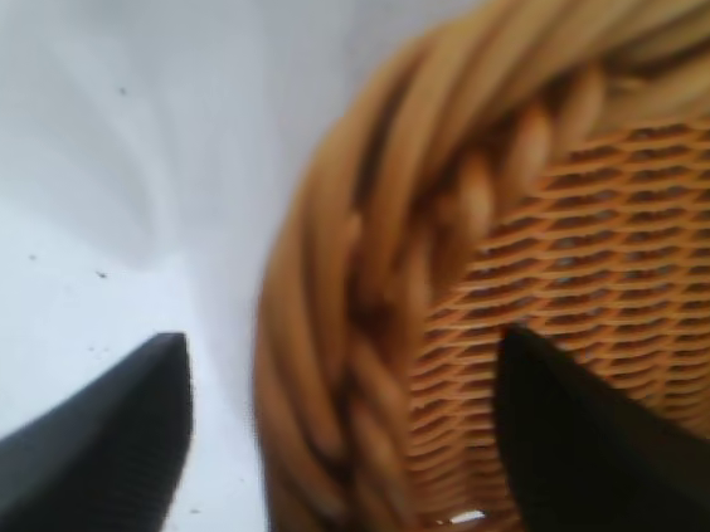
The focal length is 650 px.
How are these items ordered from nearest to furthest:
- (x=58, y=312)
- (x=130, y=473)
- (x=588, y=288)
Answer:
(x=130, y=473), (x=58, y=312), (x=588, y=288)

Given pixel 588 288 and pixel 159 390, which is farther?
pixel 588 288

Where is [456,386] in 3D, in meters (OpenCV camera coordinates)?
(0.027, 0.032, 0.174)

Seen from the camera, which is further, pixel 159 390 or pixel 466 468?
pixel 466 468

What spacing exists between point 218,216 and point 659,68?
11.2 cm

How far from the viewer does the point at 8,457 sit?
0.08 meters

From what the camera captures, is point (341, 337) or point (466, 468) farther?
point (466, 468)

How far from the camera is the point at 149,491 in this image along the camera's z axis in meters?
0.10

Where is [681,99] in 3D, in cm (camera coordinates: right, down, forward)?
(8.0, -4.1, 15.9)

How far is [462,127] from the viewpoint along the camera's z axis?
15.3cm

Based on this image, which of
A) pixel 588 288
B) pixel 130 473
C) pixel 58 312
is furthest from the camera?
pixel 588 288

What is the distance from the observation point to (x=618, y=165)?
16.1 centimetres

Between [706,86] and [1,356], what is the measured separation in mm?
178

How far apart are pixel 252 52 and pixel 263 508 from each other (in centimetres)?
12.8

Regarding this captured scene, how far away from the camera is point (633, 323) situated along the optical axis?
0.18 metres

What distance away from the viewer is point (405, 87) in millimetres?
148

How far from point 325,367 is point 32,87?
93mm

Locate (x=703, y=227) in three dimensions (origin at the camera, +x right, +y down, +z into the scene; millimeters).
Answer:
(94, -11, 177)

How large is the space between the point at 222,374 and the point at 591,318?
0.327ft

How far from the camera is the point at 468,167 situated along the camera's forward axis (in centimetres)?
15.5

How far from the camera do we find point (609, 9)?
15.1 cm

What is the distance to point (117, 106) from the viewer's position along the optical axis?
5.25 inches

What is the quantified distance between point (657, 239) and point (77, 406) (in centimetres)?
14.7
